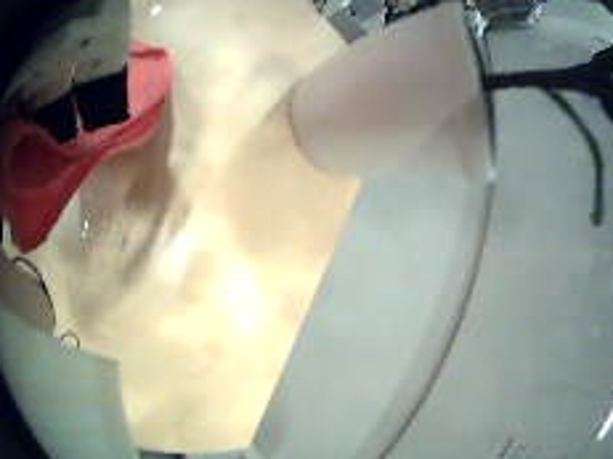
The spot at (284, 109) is 0 mm above the table.
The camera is 229 mm above the table.
